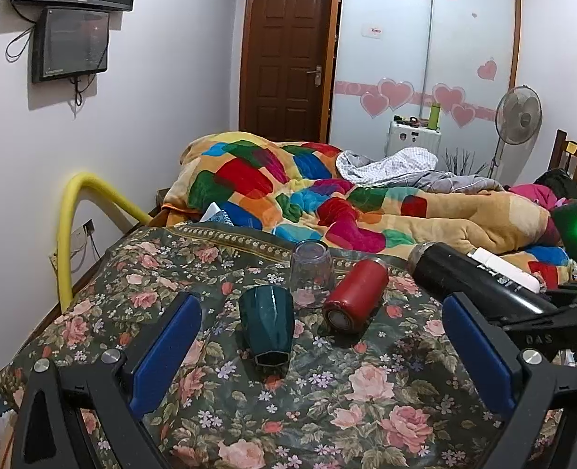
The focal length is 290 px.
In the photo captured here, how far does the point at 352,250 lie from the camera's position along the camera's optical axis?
2.116 ft

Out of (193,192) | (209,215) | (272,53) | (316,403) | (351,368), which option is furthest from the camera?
(272,53)

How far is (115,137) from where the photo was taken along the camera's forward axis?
4.092 ft

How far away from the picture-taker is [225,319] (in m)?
0.404

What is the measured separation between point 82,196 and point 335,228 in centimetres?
113.9

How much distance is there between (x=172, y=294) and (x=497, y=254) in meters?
0.815

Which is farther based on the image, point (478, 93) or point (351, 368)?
point (478, 93)

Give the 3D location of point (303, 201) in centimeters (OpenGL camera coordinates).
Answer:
(4.8, 10.5, -91.7)

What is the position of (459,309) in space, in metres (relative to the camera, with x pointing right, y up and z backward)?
(0.063, -0.029, -0.092)

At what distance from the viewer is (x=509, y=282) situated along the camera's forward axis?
0.218 m

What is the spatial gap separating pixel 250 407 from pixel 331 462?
11.0 centimetres

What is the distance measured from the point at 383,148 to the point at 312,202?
149.7cm

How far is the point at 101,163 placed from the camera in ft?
3.868

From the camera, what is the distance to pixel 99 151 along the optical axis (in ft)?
3.776

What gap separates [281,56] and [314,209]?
7.410 feet

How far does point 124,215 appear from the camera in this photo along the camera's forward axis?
4.654ft

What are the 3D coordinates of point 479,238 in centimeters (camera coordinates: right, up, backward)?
(52.3, -1.9, -67.1)

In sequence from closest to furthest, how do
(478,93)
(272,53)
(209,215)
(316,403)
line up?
(316,403) < (209,215) < (478,93) < (272,53)

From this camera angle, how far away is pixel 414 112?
1.924 metres

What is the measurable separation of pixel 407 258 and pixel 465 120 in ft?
6.229

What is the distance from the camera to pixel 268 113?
2751mm

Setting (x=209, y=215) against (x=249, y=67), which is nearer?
(x=209, y=215)

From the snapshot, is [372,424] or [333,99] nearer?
[372,424]
